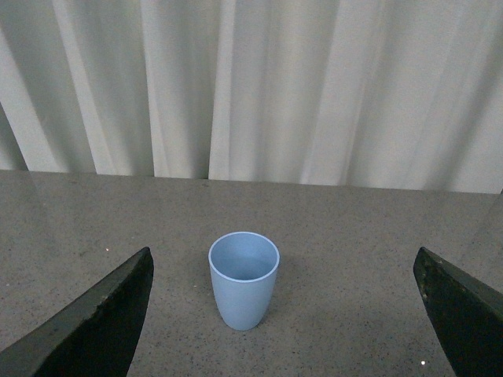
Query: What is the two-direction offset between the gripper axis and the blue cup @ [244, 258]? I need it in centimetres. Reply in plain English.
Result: To center the blue cup @ [244, 258] on the tool axis, the gripper moves 1.7 centimetres left and 19.9 centimetres down.
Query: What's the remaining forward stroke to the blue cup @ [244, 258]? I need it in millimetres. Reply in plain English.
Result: In the gripper's forward direction, the gap from the tips to the blue cup @ [244, 258] measures 223 millimetres.
